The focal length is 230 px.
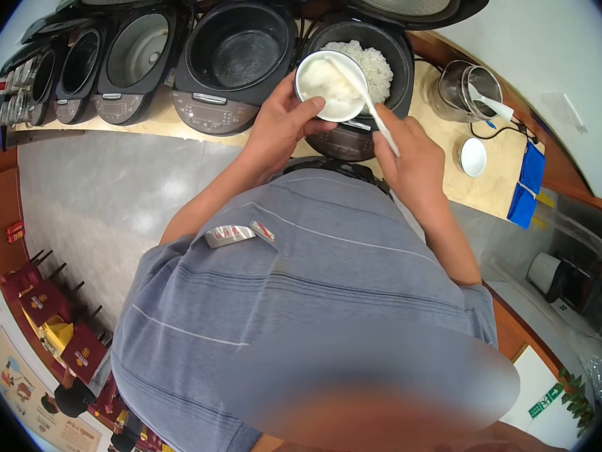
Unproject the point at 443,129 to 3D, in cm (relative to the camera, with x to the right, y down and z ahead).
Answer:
(40.8, -27.2, 53.0)

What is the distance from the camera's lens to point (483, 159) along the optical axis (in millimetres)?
512

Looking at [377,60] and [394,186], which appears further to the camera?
[377,60]

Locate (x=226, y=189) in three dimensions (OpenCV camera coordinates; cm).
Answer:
(-10.5, -5.0, 30.9)

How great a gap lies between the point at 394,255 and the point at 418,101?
1.706 feet

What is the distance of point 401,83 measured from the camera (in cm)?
36.9

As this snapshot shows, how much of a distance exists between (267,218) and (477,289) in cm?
37.0

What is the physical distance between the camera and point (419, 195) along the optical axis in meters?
0.28

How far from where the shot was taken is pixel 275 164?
0.32 m

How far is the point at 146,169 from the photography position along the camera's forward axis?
4.239 feet

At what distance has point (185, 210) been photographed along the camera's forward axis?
33.6 centimetres

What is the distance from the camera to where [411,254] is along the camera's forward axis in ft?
0.77

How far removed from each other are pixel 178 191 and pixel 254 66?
1193 millimetres

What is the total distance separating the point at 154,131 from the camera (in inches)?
20.30

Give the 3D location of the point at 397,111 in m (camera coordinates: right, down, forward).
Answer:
(0.187, -0.221, 0.381)

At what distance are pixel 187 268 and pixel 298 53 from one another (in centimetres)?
42.0

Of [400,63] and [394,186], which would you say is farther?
[400,63]

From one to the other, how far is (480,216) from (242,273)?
172.7 centimetres

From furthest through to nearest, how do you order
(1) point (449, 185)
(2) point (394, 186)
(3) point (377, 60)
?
(1) point (449, 185) → (3) point (377, 60) → (2) point (394, 186)

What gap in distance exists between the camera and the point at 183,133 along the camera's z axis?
52.6 cm

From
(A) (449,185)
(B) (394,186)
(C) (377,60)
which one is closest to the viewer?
(B) (394,186)

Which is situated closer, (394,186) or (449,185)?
(394,186)

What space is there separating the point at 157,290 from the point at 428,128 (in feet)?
2.30
